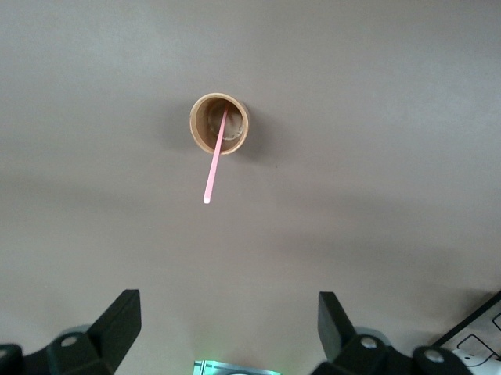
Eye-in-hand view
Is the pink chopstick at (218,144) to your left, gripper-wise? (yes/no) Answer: yes
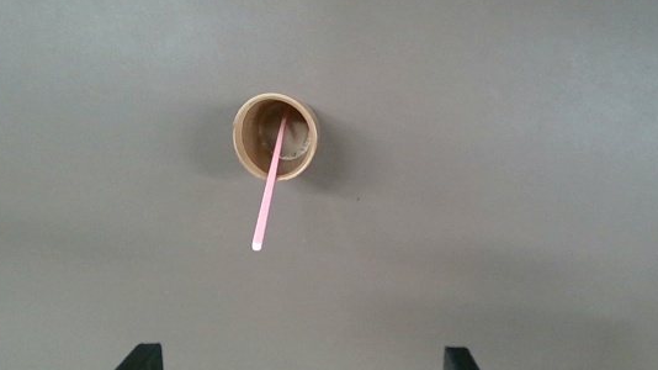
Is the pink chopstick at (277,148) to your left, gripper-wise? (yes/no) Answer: yes
